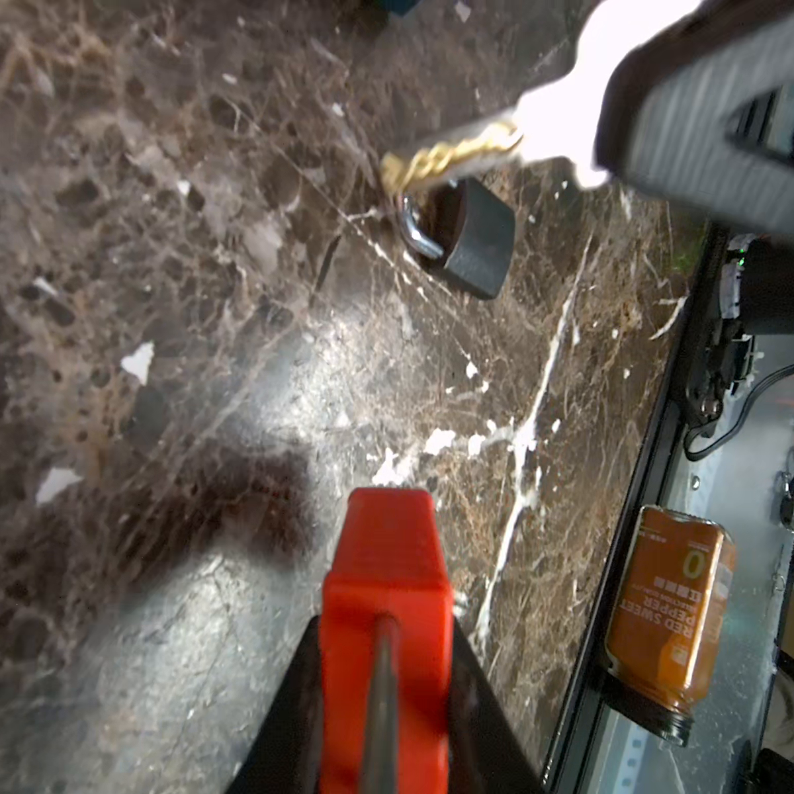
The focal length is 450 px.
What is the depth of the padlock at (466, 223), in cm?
15.2
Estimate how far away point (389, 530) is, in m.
0.087
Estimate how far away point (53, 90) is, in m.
0.086
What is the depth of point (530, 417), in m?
0.195
